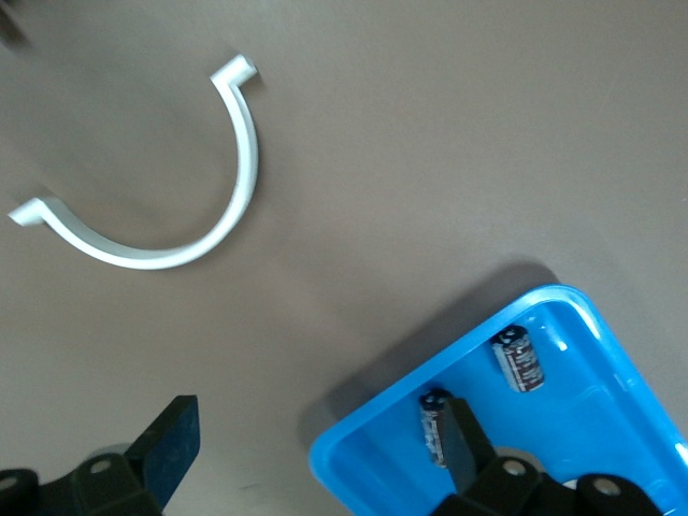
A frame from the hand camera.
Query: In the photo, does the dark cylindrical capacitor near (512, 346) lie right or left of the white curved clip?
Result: Right
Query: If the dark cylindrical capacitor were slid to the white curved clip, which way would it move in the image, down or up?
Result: Up
